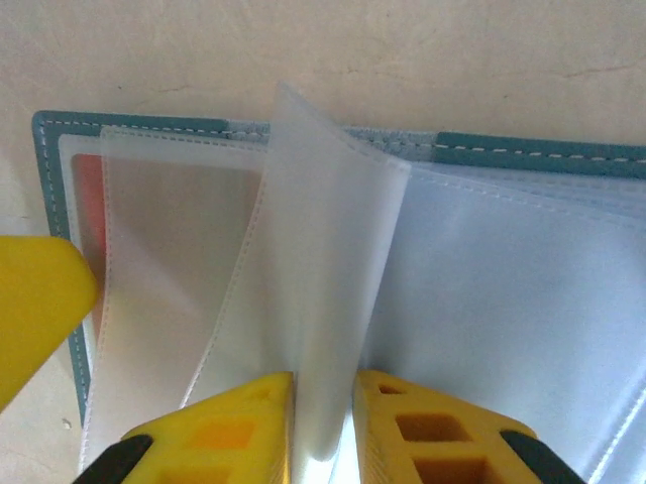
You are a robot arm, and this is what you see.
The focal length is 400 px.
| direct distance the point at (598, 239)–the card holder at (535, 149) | 36 millimeters |
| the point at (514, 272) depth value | 96 millimeters |
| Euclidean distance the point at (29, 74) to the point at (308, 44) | 83 millimeters |
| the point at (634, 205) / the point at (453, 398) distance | 58 millimeters |
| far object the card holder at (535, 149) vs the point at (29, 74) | the point at (29, 74) |
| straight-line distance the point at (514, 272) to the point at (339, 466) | 64 millimeters |
